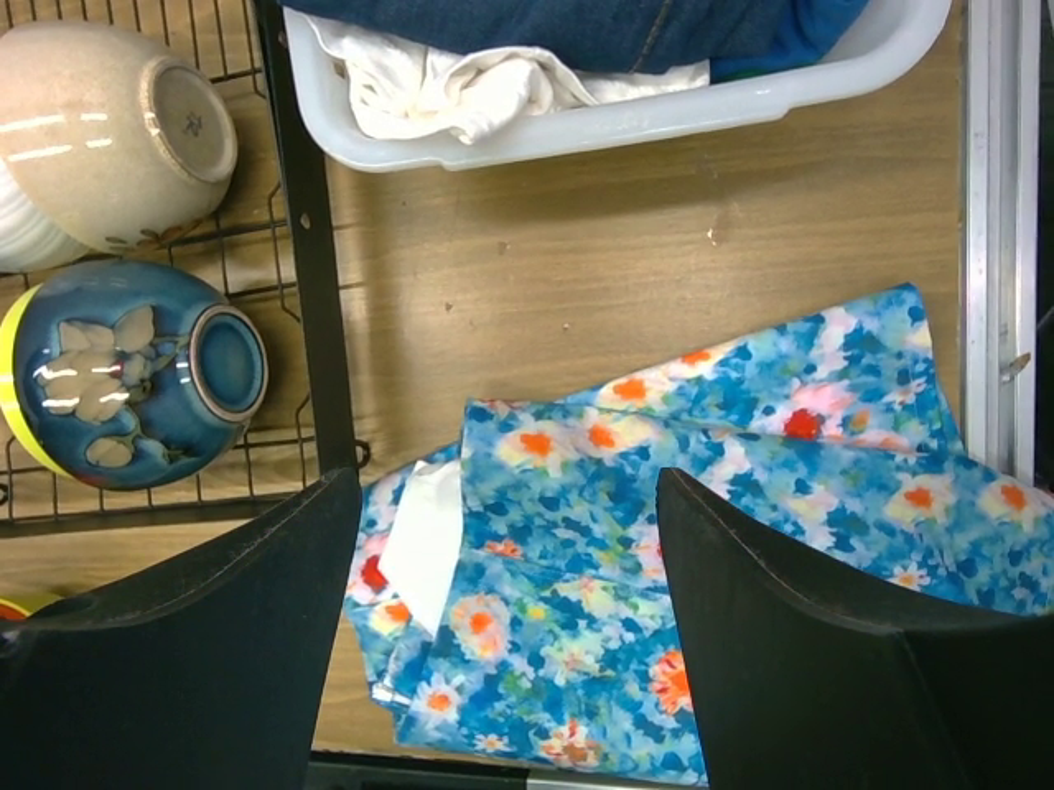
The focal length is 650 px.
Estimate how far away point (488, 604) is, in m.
0.374
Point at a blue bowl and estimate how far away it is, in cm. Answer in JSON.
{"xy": [134, 374], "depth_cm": 29.2}
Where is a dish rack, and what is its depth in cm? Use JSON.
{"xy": [269, 259], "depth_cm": 40.0}
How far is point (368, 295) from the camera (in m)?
0.394
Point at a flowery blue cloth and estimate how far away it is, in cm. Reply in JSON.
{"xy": [814, 420], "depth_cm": 34.9}
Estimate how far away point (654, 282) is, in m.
0.363
